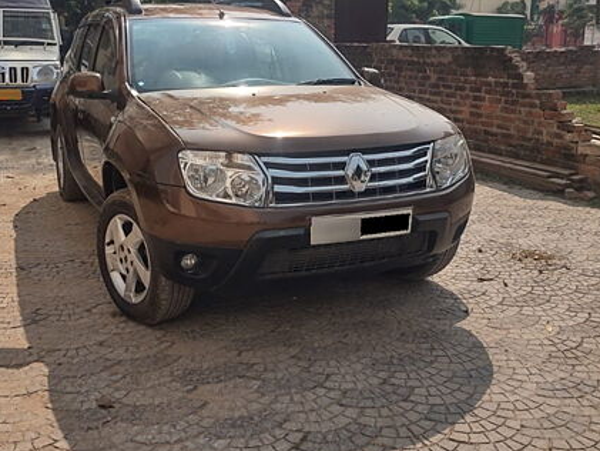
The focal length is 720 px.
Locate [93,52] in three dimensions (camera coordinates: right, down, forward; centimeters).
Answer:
(-153, -128, 519)

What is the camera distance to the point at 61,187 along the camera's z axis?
6.49 metres

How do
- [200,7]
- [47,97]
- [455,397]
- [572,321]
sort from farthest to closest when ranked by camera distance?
[47,97], [200,7], [572,321], [455,397]

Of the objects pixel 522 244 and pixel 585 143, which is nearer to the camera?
pixel 522 244

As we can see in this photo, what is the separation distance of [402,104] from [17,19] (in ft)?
29.6

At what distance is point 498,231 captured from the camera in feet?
18.9

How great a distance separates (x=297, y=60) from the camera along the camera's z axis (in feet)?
15.5

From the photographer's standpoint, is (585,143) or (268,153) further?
(585,143)

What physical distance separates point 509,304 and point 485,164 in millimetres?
3861

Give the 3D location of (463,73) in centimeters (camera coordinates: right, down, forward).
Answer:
(192, -178, 843)

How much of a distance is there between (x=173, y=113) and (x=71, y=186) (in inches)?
119

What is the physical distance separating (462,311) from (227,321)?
132cm

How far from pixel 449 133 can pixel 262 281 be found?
132cm

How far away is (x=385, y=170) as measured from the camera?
11.6ft

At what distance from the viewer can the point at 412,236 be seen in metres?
3.59

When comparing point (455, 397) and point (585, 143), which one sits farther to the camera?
point (585, 143)

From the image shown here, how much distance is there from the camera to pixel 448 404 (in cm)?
309

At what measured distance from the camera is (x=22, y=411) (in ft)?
9.56

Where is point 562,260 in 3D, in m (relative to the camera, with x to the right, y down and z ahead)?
(1.81, 0.24, 5.07)

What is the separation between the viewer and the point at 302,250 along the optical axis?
3.33 meters

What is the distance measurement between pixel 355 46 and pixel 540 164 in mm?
3945

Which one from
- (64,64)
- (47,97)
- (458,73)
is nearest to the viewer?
(64,64)

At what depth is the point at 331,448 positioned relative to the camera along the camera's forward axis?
272 cm
